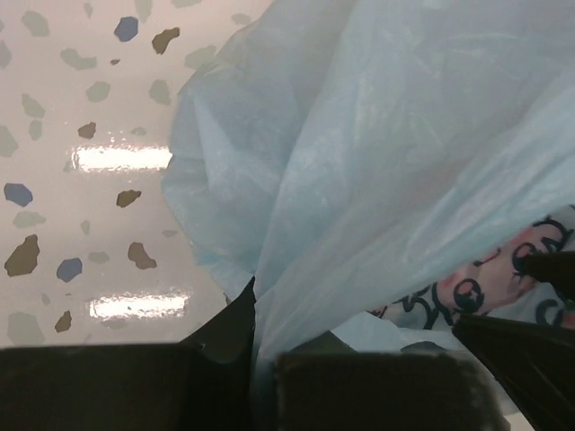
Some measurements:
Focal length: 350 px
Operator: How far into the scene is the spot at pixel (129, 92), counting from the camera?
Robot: 20.4 cm
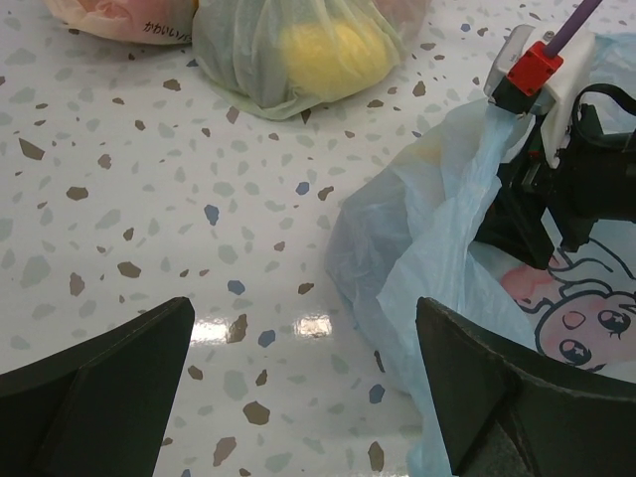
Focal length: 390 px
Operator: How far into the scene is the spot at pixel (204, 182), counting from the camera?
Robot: 36.5 cm
